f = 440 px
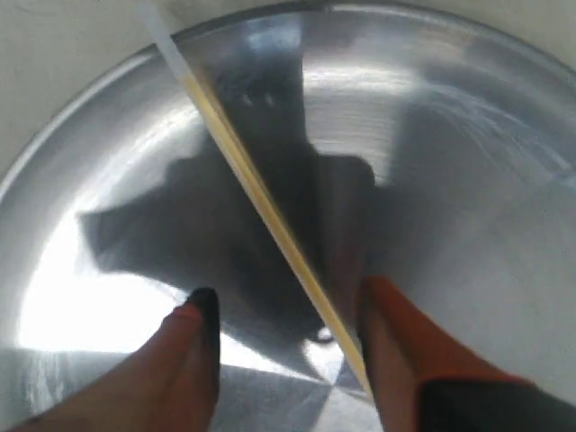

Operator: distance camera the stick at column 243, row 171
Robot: about 0.152 m
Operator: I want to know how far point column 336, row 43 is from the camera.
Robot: about 0.144 m
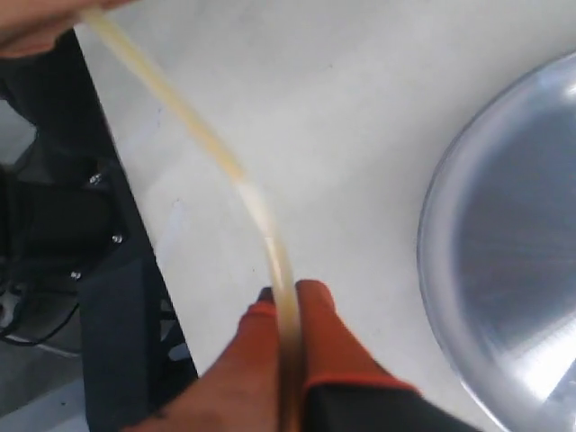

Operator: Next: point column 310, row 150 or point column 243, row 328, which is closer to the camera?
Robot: point column 243, row 328
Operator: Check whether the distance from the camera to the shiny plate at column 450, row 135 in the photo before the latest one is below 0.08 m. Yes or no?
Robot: no
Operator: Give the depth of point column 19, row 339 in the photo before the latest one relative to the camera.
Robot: about 0.149 m
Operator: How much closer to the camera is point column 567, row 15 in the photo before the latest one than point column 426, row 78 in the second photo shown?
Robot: 0.177 m
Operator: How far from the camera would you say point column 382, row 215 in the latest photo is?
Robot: about 0.336 m
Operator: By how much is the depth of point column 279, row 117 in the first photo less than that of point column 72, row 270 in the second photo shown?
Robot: 0.313 m
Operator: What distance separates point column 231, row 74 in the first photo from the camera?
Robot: about 0.145 m
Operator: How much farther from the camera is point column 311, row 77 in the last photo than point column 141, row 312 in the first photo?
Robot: 0.229 m
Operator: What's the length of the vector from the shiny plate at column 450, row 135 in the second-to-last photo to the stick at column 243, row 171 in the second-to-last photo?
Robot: about 0.071 m
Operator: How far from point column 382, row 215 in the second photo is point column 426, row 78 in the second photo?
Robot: about 0.108 m
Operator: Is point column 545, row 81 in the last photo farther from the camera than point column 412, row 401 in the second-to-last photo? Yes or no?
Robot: yes
